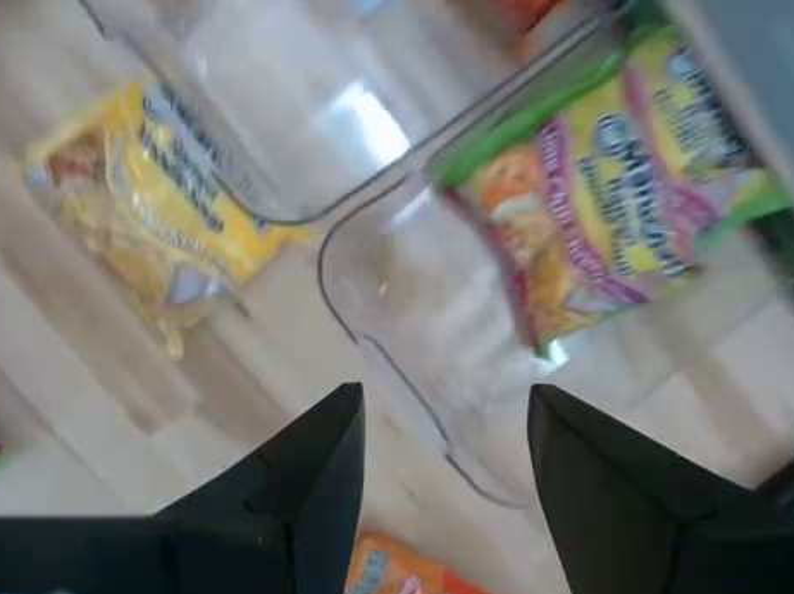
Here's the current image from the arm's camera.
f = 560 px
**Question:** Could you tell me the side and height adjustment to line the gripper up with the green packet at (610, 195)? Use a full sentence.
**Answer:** Before approaching the green packet at (610, 195), the arm must first move 10.8 cm right and 0.8 cm up.

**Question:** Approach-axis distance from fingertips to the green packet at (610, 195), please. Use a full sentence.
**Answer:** Projected onto the approach axis, the distance from the fingertips to the green packet at (610, 195) comes to 22.0 cm.

